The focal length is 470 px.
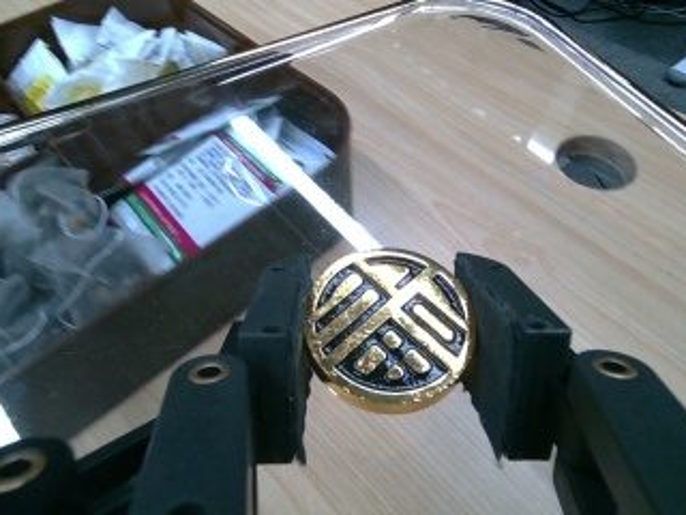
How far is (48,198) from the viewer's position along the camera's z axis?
0.223 m

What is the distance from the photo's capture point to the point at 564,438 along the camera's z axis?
7.0 cm

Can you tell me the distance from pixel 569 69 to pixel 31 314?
385 millimetres

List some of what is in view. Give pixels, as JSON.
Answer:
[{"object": "clear lid", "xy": [487, 129]}]

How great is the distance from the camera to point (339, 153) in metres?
0.229

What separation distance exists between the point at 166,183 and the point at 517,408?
0.681 feet

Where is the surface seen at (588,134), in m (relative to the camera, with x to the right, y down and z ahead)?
(0.167, -0.084, 0.316)

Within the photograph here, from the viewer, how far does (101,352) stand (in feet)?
0.627

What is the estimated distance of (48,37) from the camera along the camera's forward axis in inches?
12.65

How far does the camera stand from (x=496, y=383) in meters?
0.078

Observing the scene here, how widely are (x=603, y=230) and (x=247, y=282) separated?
204mm

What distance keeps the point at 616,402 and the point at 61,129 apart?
29.3 cm

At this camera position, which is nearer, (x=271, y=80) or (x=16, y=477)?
(x=16, y=477)

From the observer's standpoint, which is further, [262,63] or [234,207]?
[262,63]

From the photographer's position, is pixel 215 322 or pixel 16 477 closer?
pixel 16 477

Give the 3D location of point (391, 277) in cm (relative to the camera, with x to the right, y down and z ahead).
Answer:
(1.0, 0.4, 9.3)

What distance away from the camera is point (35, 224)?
0.214 metres

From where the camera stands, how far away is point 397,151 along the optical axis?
1.028 feet
